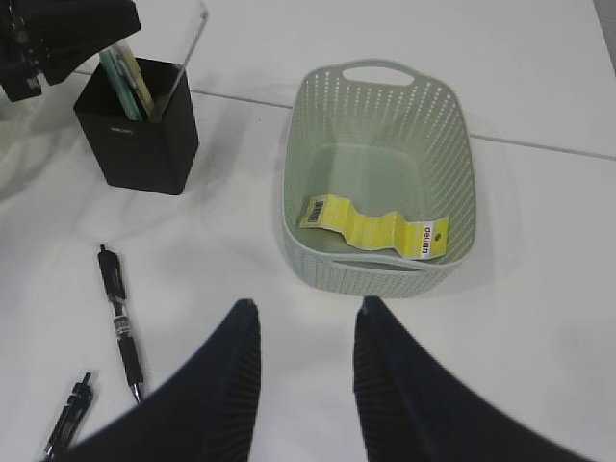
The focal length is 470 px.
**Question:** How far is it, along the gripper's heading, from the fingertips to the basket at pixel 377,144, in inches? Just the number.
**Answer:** 15.5

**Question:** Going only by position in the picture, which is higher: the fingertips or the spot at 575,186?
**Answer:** the spot at 575,186

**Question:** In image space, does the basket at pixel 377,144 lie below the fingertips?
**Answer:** no

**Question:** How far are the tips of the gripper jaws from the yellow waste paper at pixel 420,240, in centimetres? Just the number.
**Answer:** 33.3

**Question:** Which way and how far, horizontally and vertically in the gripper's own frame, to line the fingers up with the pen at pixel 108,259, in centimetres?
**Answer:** 16.8 left, 13.6 down

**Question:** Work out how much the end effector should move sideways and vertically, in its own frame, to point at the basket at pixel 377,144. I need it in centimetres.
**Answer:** 8.6 right, 7.2 down

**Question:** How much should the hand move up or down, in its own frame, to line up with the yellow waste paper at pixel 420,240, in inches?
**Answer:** 5.2 down

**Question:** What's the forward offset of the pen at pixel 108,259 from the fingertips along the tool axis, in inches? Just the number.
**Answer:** 10.5

